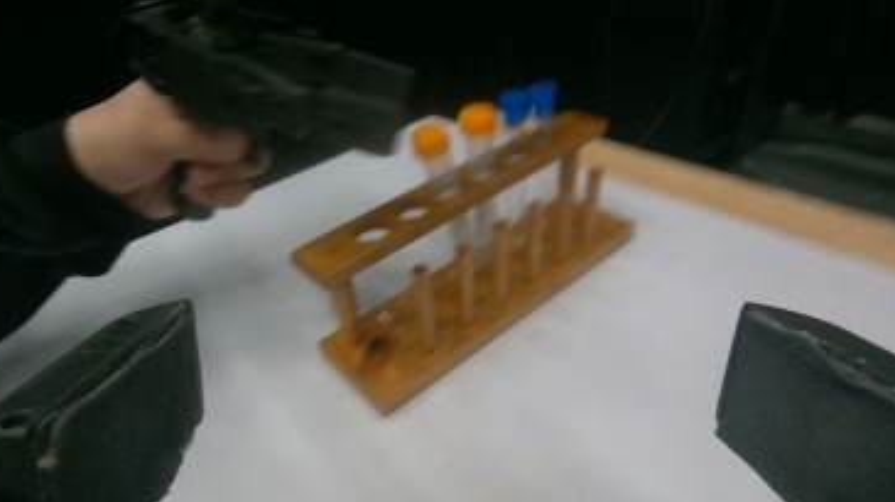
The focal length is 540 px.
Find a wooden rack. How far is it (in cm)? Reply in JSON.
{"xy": [396, 346], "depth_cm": 32.4}
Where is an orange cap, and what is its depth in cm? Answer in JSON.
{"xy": [479, 113], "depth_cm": 30.7}
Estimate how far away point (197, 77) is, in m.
0.237
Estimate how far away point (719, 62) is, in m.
1.390
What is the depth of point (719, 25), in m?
1.300
